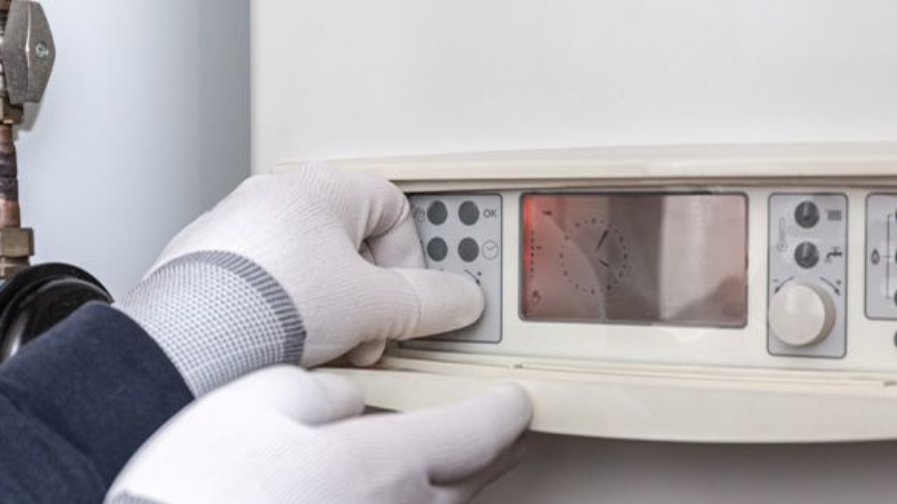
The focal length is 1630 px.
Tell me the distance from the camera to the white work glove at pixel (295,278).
around 660 mm
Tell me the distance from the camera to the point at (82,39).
around 834 mm
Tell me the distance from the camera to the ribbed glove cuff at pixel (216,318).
around 640 mm
